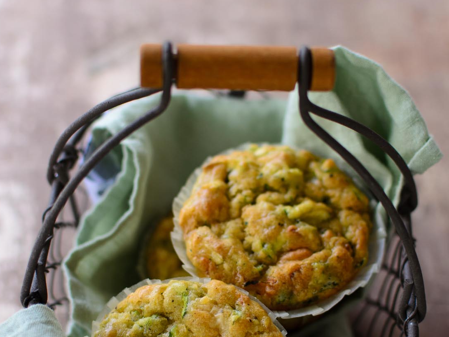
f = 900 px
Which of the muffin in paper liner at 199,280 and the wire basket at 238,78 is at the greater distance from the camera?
The muffin in paper liner, I'd say.
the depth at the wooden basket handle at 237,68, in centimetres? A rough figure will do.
The camera is 28 cm from the wooden basket handle at 237,68.
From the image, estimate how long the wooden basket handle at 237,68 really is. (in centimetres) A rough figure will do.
That's around 6 cm.
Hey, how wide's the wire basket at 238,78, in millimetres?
116 mm, roughly.
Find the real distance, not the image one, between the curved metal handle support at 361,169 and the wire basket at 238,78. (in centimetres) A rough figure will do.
Around 5 cm.
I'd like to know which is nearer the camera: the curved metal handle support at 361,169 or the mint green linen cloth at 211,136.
That would be the curved metal handle support.
